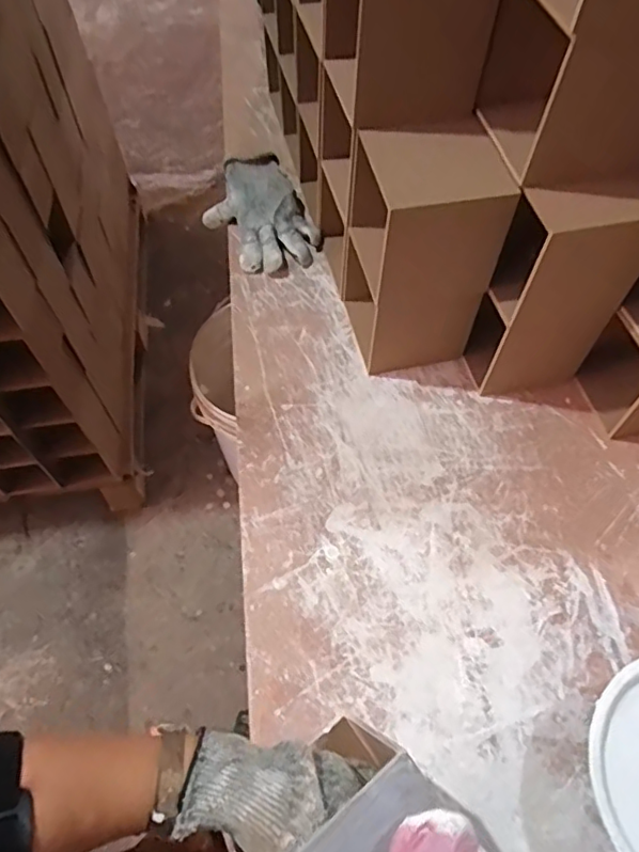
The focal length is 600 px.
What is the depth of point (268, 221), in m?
0.734
